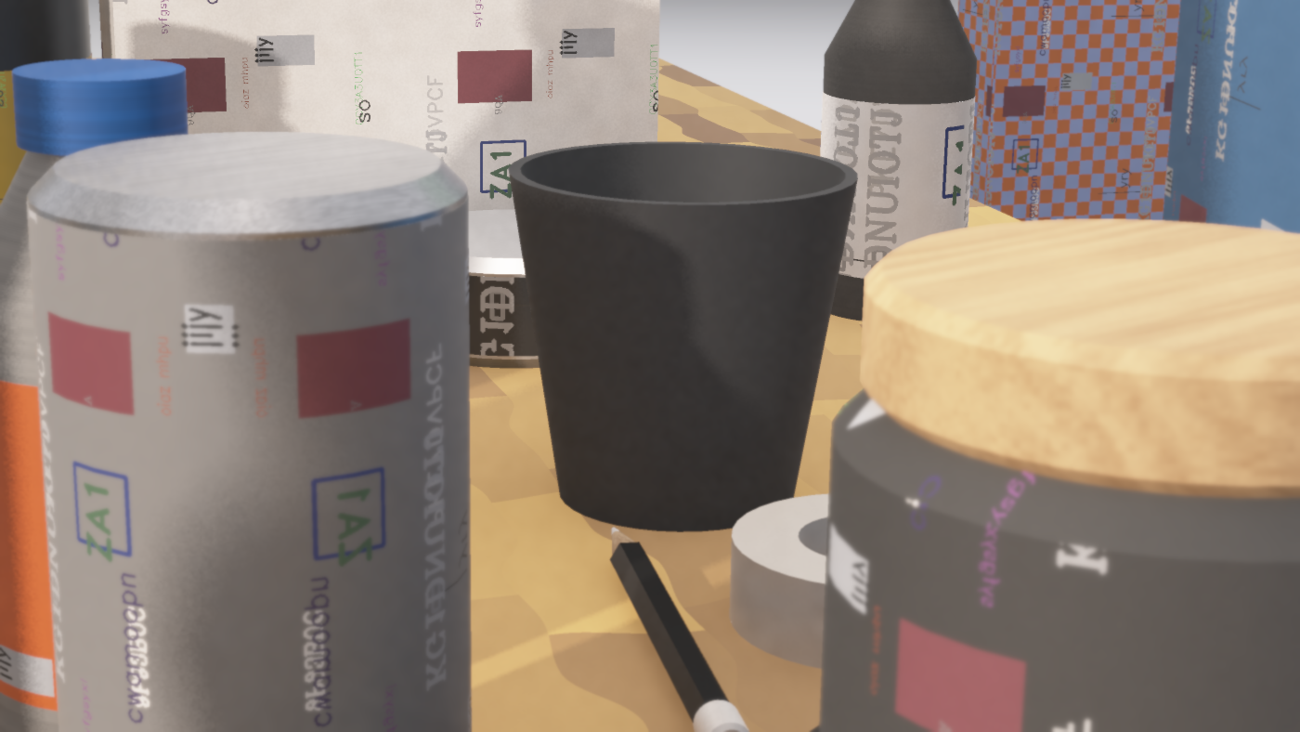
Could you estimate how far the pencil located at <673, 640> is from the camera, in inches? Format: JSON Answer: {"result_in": 17.5}
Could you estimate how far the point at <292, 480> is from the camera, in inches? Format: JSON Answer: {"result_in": 12.2}
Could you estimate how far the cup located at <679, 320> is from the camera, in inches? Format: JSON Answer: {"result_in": 20.0}
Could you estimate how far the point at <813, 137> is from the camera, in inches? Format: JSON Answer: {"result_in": 43.6}
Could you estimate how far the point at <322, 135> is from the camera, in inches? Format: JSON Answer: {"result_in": 14.0}
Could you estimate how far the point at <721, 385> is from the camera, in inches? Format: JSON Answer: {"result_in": 20.4}
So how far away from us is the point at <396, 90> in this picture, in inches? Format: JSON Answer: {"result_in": 28.6}
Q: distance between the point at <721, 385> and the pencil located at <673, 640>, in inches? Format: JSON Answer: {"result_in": 3.6}
